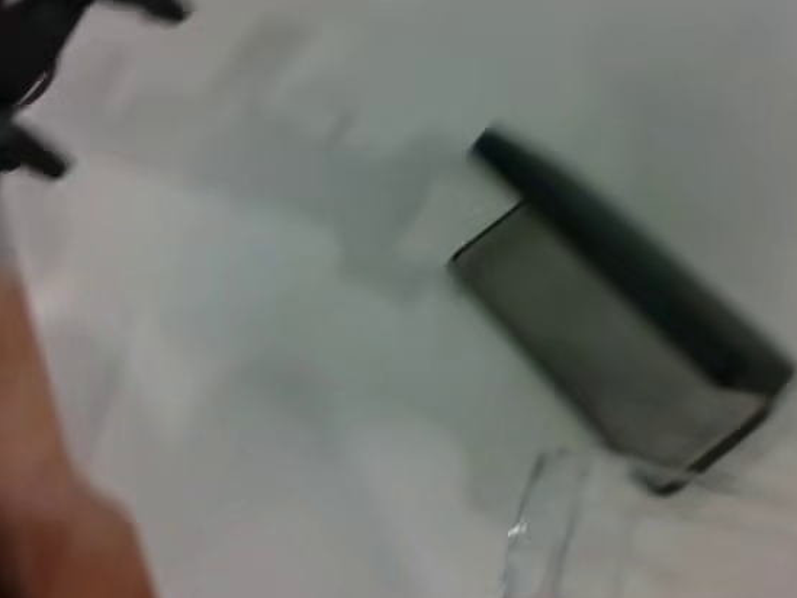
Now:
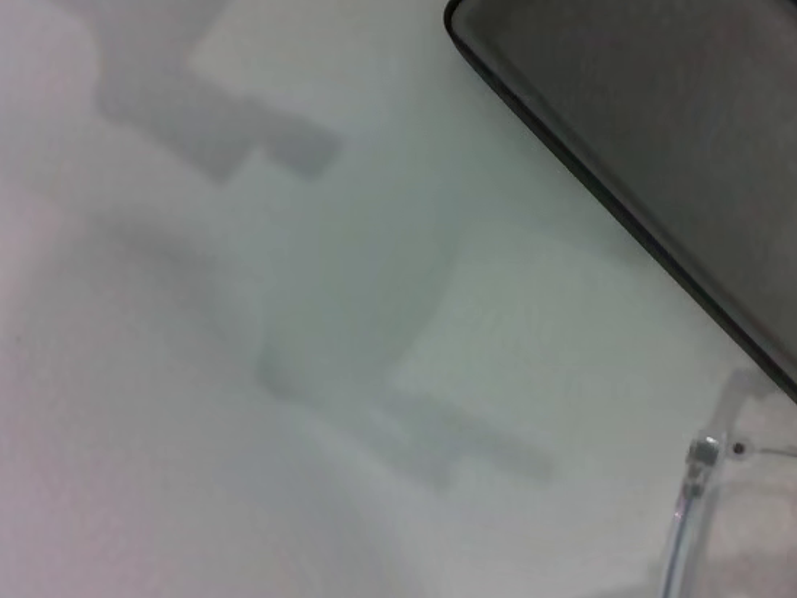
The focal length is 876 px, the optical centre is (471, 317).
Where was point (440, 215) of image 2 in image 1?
[435, 364]
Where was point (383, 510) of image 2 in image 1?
[385, 524]
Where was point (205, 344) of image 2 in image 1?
[298, 431]
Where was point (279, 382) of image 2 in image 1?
[336, 452]
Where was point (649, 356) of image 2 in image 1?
[538, 440]
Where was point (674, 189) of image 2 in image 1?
[556, 353]
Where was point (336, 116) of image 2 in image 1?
[387, 313]
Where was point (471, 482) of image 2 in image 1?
[435, 508]
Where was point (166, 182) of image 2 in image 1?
[291, 344]
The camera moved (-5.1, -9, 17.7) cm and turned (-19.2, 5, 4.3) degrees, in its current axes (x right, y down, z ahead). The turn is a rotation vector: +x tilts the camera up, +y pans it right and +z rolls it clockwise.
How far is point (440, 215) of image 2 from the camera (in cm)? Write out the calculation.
Same point in image 1: (435, 364)
Lens distortion: small
Corrected for the turn = (435, 364) rotated by (19.2, -5, -4.3) degrees = (347, 69)
Shift in y = 69 − 215 = -146 px
Pixels from centre = 69 − 317 = -248 px
Depth = (focal length × move down − pixels from centre × move ahead) ÷ shift = (876 × (-9) − (-248) × 17.7) ÷ (-146) = (-7884 − (-4389.6)) ÷ (-146) = -3494.4 ÷ (-146) = 23.9 cm
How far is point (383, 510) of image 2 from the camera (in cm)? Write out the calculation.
Same point in image 1: (385, 524)
Lens distortion: small
Corrected for the turn = (385, 524) rotated by (19.2, -5, -4.3) degrees = (314, 236)
Shift in y = 236 − 510 = -274 px
Pixels from centre = 236 − 317 = -81 px
Depth = (focal length × move down − pixels from centre × move ahead) ÷ shift = (876 × (-9) − (-81) × 17.7) ÷ (-274) = (-7884 − (-1433.7)) ÷ (-274) = -6450.3 ÷ (-274) = 23.5 cm
